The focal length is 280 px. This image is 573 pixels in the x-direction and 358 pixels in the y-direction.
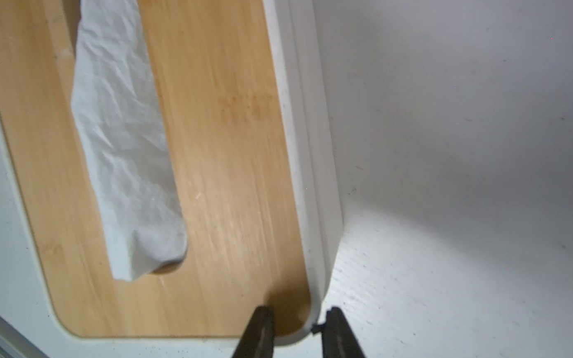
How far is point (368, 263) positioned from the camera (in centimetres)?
16.5

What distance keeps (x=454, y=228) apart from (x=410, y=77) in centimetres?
7.9

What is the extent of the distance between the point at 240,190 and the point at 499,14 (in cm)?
14.9

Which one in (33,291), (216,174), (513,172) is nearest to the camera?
(216,174)

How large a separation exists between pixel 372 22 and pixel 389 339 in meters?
0.169

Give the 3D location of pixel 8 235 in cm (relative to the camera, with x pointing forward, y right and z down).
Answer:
(25.1, -24.2, 4.6)

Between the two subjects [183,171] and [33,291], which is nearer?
[183,171]

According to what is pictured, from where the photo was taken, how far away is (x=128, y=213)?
0.102 metres

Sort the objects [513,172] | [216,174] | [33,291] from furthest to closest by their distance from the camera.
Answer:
[33,291], [513,172], [216,174]

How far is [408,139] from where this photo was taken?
150mm

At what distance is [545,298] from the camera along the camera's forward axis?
0.142 m

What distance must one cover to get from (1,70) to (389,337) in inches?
8.73

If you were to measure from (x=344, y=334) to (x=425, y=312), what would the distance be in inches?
4.13

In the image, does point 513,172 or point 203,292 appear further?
point 513,172

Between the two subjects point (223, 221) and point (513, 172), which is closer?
point (223, 221)

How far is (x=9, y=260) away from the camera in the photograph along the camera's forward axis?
255 mm

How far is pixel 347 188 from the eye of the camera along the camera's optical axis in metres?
0.162

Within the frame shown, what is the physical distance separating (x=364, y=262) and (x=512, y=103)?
4.30 inches

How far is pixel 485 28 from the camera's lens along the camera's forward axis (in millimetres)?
133

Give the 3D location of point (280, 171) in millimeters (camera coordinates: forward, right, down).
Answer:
(88, -2, -2)

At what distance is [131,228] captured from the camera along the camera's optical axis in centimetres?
10.3

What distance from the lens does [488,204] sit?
0.143 m

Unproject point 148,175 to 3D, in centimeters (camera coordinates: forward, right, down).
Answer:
(10.1, -4.9, -0.1)
